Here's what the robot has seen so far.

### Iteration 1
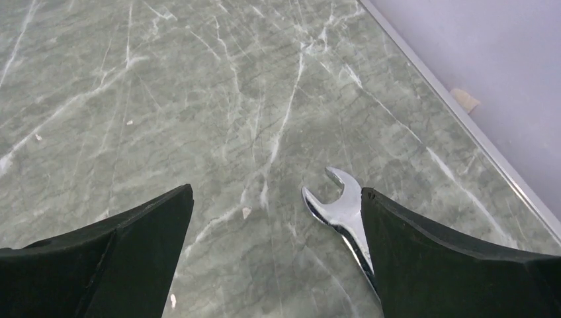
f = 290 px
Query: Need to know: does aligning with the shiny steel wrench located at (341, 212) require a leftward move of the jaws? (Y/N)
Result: N

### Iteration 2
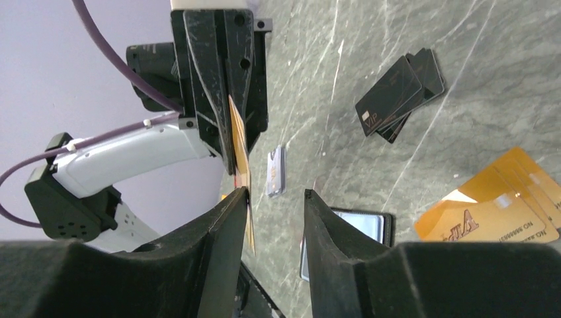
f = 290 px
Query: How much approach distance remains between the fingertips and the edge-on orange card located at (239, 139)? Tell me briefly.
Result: That'd be 41 millimetres.
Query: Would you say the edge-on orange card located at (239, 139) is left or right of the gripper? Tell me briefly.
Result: Going by the photo, left.

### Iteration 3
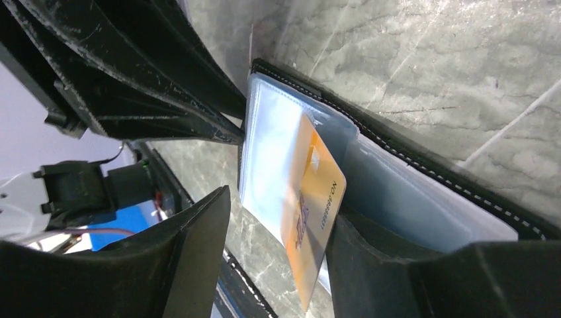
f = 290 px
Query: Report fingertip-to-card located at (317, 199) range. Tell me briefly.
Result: 31 millimetres in a straight line.
